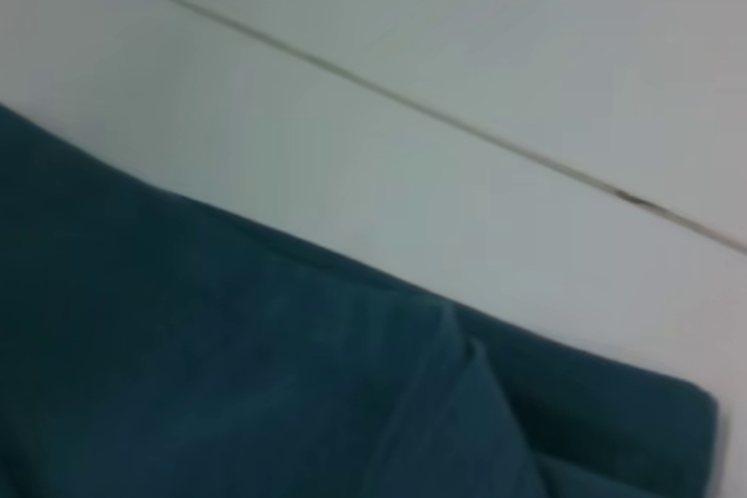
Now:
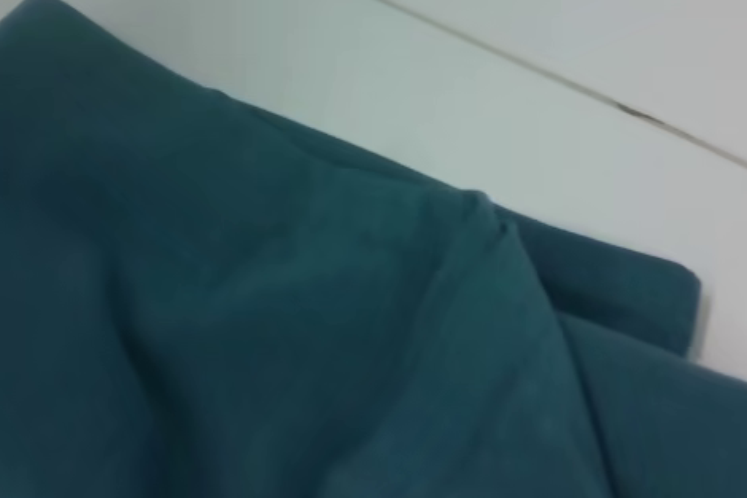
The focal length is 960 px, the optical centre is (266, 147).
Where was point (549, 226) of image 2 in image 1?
[540, 339]
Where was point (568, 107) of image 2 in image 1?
[559, 195]
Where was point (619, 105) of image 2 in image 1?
[616, 192]
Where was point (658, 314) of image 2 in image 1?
[670, 444]
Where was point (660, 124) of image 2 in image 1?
[663, 212]
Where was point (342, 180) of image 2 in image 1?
[303, 290]
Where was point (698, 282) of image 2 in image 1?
[715, 403]
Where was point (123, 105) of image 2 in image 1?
[56, 207]
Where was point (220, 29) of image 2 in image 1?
[170, 115]
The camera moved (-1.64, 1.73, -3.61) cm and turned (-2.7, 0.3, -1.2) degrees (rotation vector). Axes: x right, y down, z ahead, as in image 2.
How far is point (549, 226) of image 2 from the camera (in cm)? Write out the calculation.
Same point in image 1: (540, 339)
Lens distortion: small
Without the rotation = (540, 339) rotated by (2.7, -0.3, 1.2) degrees = (529, 298)
Disparity in y = 298 − 226 = 72 px
Pixels from centre = 298 − 147 = 151 px
Depth = (focal length × move down − pixels from centre × move ahead) ÷ disparity = (960 × 1.73 − 151 × (-3.61)) ÷ 72 = (1660.8 − (-545.11)) ÷ 72 = 2205.91 ÷ 72 = 30.6 cm
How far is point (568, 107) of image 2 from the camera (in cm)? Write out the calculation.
Same point in image 1: (559, 195)
Lens distortion: small
Without the rotation = (559, 195) rotated by (2.7, -0.3, 1.2) degrees = (553, 156)
Disparity in y = 156 − 107 = 49 px
Pixels from centre = 156 − 147 = 9 px
Depth = (focal length × move down − pixels from centre × move ahead) ÷ disparity = (960 × 1.73 − 9 × (-3.61)) ÷ 49 = (1660.8 − (-32.49)) ÷ 49 = 1693.29 ÷ 49 = 34.6 cm
